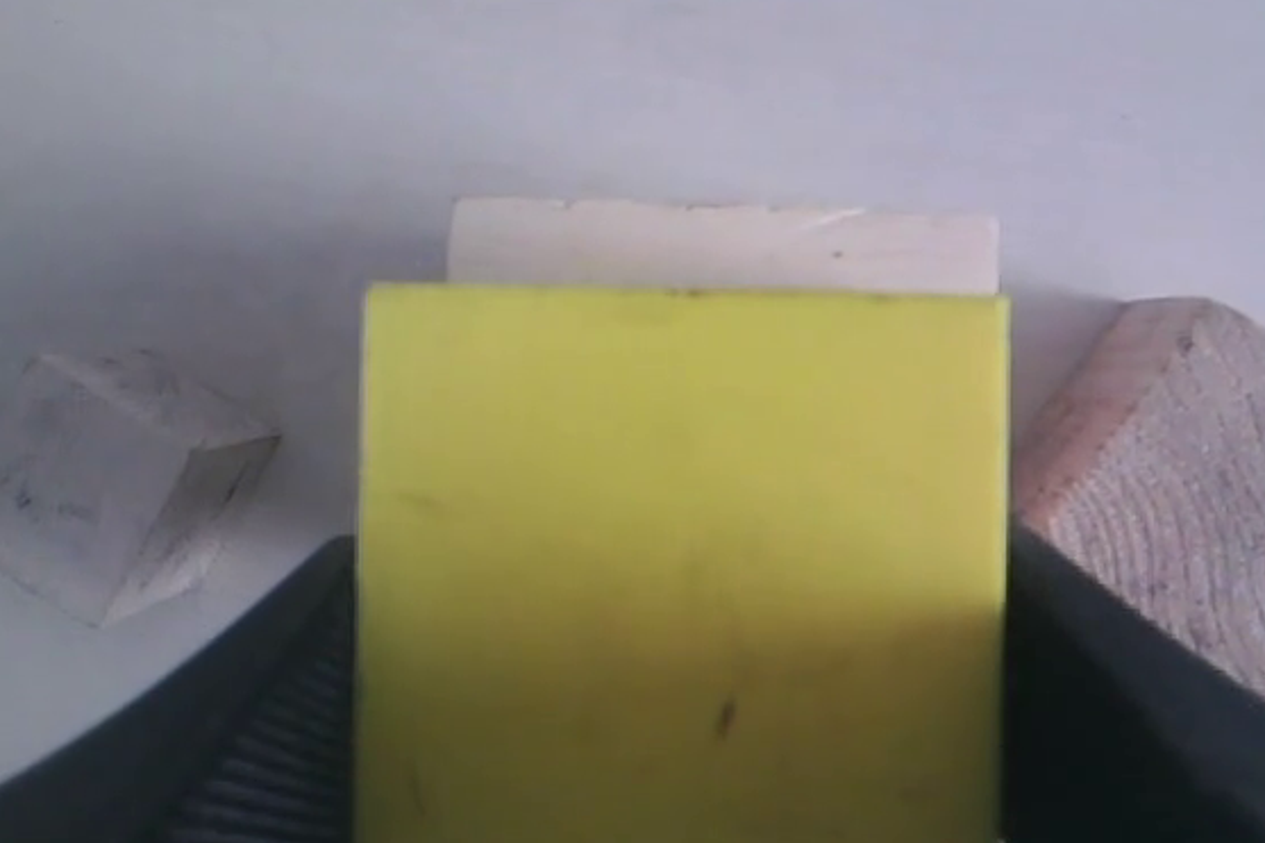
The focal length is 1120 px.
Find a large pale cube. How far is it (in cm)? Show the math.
Position in the image: (101, 489)
Opposite edges: (39, 594), (175, 371)
Size in the image = √((175 - 39)² + (594 - 371)²) = 261 px
Real size ≈ 5.3 cm
Depth = focal length × real size / size in the image = 1120 × 5.3 / 261 = 22.7 cm
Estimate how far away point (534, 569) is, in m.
0.095
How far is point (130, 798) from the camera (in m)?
0.068
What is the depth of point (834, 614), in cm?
9.5
